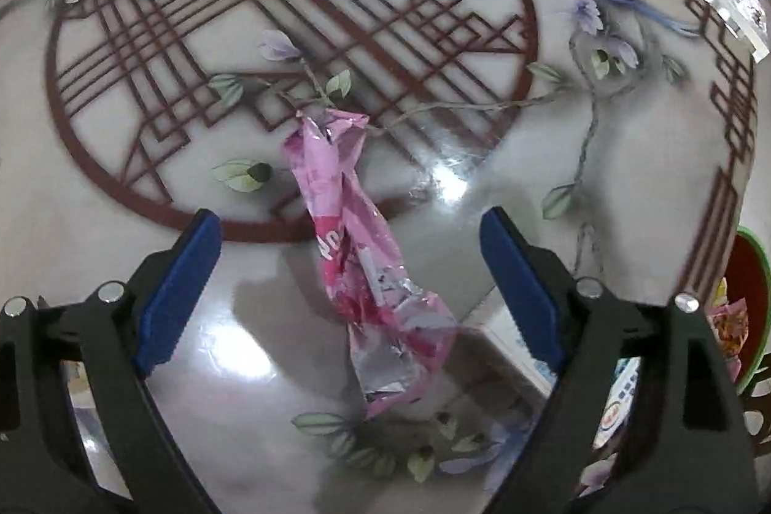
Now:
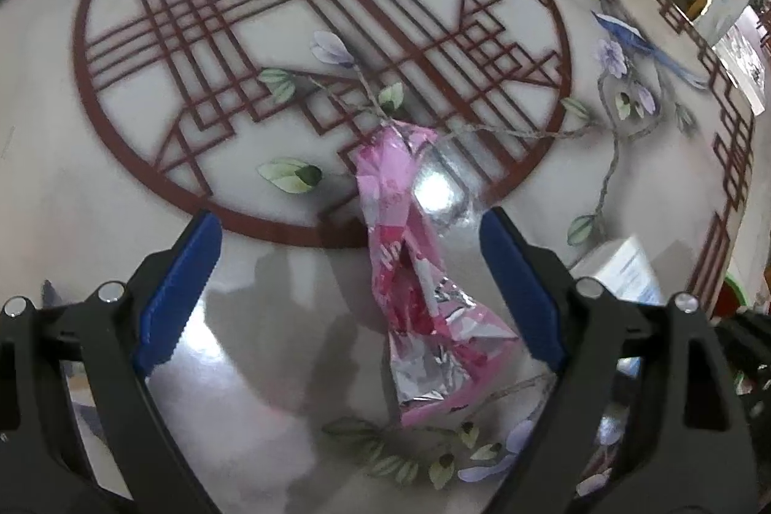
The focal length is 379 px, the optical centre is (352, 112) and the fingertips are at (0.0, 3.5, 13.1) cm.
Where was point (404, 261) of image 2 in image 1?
[352, 251]
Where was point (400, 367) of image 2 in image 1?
[360, 359]
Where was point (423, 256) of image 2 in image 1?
[366, 245]
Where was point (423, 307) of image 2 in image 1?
[372, 297]
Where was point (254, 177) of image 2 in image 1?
[208, 180]
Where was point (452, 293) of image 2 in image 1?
[397, 281]
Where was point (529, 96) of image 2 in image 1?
[490, 65]
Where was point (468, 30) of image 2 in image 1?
[420, 6]
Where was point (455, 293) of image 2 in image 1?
[401, 281]
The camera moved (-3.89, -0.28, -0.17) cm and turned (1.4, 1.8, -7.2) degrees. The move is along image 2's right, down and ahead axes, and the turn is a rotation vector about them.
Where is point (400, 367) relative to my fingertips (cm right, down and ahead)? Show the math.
In image 1: (360, 359)
Lens distortion: too large to triangulate
Depth ≈ 15.2 cm
Right of the camera ≈ 2.3 cm
Down from the camera ≈ 12.4 cm
Offset = (right, down, depth) - fingertips = (2.3, 12.4, 15.2) - (0.0, 3.5, 13.1) = (2.3, 8.9, 2.1) cm
If I closed now, would that point be between the fingertips? no
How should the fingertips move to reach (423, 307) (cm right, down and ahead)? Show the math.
In image 1: (372, 297)
Lens distortion: too large to triangulate
Depth ≈ 15.0 cm
Right of the camera ≈ 3.1 cm
Down from the camera ≈ 8.7 cm
Offset = (right, down, depth) - fingertips = (3.1, 8.7, 15.0) - (0.0, 3.5, 13.1) = (3.1, 5.2, 1.9) cm
If I closed now, would that point be between the fingertips? no
